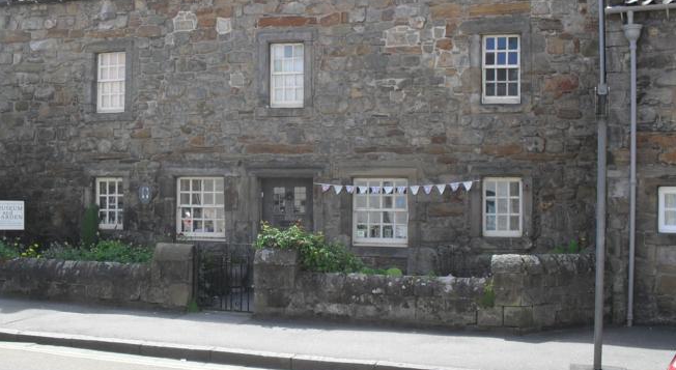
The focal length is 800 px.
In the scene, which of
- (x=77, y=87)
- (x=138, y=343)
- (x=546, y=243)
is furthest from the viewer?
(x=77, y=87)

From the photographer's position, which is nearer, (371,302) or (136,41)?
(371,302)

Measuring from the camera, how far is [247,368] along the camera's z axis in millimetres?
9703

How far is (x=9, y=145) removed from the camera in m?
17.8

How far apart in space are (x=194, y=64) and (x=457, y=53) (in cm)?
544

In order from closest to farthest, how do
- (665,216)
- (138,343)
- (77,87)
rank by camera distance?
1. (138,343)
2. (665,216)
3. (77,87)

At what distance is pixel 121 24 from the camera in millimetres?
17070

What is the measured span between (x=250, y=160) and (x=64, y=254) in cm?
407

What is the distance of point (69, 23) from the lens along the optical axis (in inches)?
686

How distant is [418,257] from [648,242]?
13.3ft

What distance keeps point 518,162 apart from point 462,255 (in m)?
2.01

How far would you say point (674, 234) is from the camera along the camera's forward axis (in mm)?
12338

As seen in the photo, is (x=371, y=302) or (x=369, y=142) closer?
(x=371, y=302)

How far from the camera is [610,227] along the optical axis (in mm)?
12595

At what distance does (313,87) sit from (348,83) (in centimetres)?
73

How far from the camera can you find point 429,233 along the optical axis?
15254 mm

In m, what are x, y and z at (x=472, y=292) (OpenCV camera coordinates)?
(1.89, 1.52, 11.38)

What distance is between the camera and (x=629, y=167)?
41.1 ft

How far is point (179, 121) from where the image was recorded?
54.8 ft

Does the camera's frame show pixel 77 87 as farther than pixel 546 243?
Yes

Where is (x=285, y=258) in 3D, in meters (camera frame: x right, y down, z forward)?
(-0.79, 1.11, 12.07)

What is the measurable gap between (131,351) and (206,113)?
7158mm

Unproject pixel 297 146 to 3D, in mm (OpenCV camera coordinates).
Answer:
(-820, -766, 15972)
